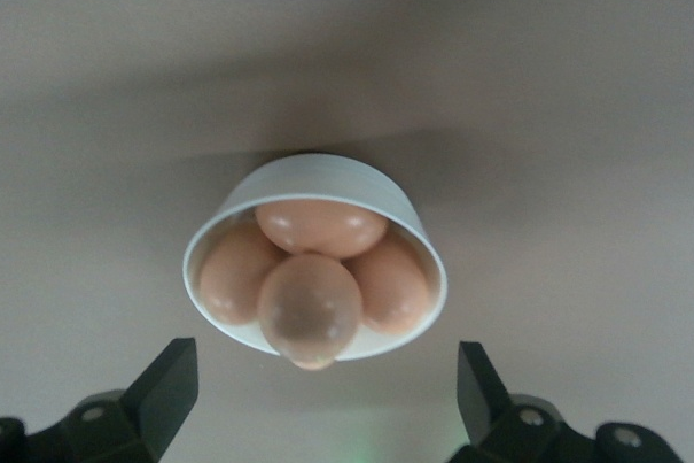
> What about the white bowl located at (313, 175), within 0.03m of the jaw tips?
No.
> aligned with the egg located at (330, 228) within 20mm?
No.
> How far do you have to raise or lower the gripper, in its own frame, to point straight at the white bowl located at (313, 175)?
Up: 0.063m.
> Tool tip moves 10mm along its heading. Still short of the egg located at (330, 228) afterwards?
Yes.
